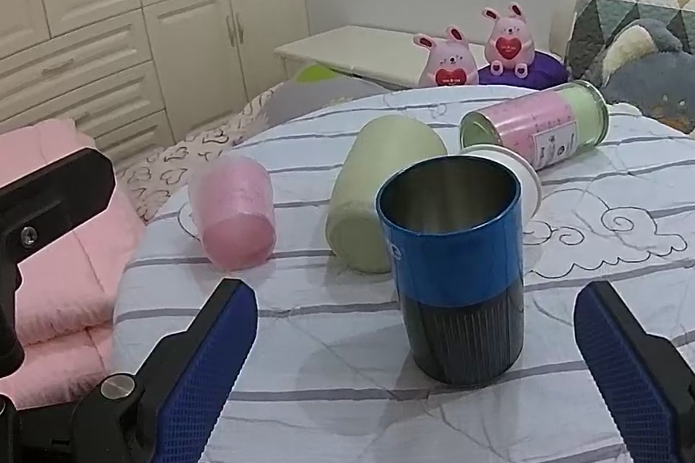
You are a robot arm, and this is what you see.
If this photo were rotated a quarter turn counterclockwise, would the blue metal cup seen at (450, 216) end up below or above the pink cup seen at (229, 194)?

Above

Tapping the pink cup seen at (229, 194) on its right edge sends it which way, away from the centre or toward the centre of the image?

Away from the centre

